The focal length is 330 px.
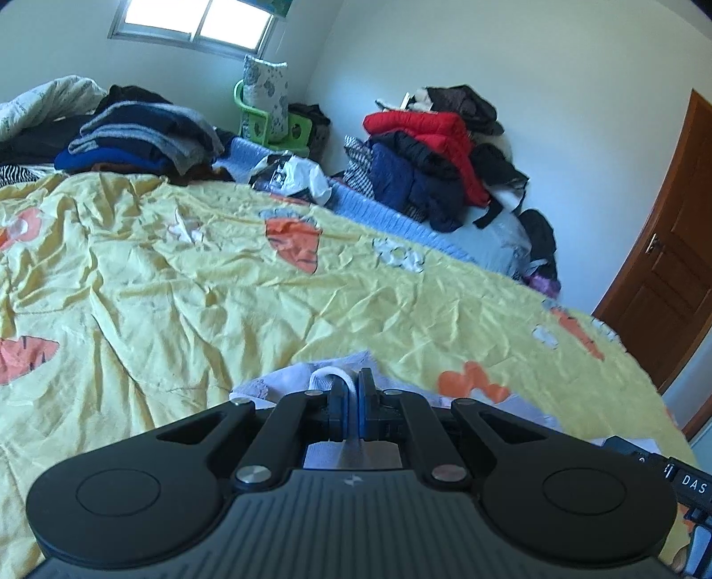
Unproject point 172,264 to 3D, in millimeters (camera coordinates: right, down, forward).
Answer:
(-186, -32, 309)

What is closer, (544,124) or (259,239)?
(259,239)

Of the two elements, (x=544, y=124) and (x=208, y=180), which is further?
(x=544, y=124)

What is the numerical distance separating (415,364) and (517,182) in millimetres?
1652

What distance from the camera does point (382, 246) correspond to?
1.808 feet

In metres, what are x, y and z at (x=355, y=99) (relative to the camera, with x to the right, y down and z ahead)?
(0.025, -1.434, 2.141)

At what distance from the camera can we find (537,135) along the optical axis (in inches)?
63.11

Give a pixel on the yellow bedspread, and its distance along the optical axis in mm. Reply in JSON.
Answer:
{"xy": [222, 276], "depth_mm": 326}

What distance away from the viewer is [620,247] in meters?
1.508

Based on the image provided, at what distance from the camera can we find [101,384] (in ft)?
0.579

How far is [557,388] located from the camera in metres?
0.380

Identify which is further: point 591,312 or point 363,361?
point 591,312

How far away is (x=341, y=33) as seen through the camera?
6.689ft

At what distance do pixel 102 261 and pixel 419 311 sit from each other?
37.8 centimetres

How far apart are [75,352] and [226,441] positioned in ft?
0.689

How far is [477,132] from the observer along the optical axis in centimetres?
144.9

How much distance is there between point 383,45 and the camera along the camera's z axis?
1908mm

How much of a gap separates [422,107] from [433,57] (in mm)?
660
